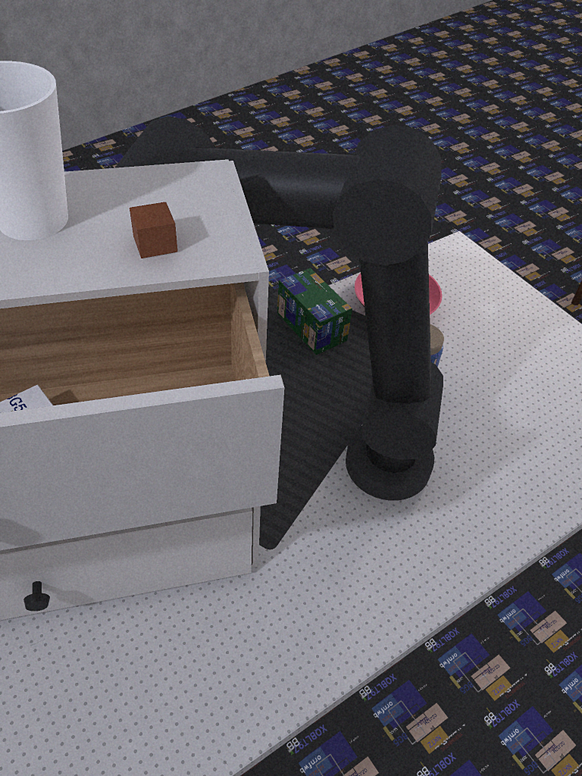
- Work out how far pixel <187, 482> is from the camera's viewpoint.
- 21.0 in
- Estimate how far from the lens the block @ <154, 229> is.
- 20.7 in
- What's the extra depth of the box @ <314, 311> beyond the cup @ <30, 154>?
- 25.0 in
